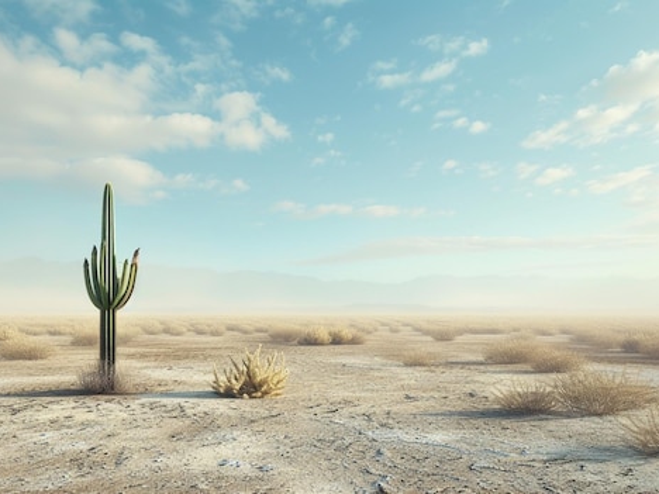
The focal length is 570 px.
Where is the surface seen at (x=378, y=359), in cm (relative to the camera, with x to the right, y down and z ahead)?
(153, 360, 1840)

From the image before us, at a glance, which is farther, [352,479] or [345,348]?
[345,348]

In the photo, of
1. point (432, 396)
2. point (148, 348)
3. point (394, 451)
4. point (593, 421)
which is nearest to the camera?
point (394, 451)

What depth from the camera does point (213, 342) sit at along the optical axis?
26650mm

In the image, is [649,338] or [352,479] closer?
[352,479]

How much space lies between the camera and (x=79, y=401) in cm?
981

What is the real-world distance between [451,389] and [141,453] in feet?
23.6

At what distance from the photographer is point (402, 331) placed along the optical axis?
40918 mm

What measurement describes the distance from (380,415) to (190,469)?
12.3 ft

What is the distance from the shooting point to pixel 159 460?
628cm

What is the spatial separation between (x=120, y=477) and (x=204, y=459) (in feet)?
3.25

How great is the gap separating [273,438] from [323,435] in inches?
26.0

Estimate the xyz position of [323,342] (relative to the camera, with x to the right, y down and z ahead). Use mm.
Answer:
(-291, 4100, 24490)

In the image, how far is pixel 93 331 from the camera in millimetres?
27872

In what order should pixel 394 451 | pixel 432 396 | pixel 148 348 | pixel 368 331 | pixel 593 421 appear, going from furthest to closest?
pixel 368 331
pixel 148 348
pixel 432 396
pixel 593 421
pixel 394 451

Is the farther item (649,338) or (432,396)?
(649,338)

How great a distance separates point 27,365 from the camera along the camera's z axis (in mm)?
15996

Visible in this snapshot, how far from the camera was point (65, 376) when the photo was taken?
13469 mm

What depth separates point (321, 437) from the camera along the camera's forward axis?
749 cm

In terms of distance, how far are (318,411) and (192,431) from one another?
2.26 metres

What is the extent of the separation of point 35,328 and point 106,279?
32538 mm

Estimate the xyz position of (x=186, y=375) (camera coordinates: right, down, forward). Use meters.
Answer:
(-3.54, 3.17, 13.98)

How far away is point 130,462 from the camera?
244 inches
